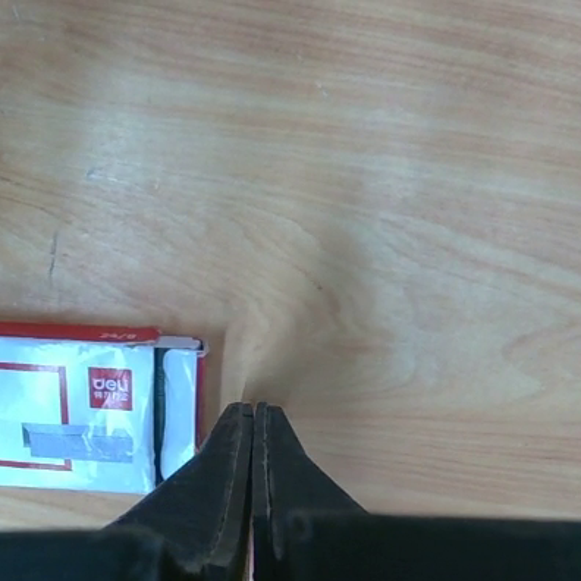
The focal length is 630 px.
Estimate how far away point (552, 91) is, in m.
0.127
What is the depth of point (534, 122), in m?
0.129
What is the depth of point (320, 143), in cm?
13.3
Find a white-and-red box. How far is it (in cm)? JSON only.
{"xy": [35, 404], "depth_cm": 14.4}
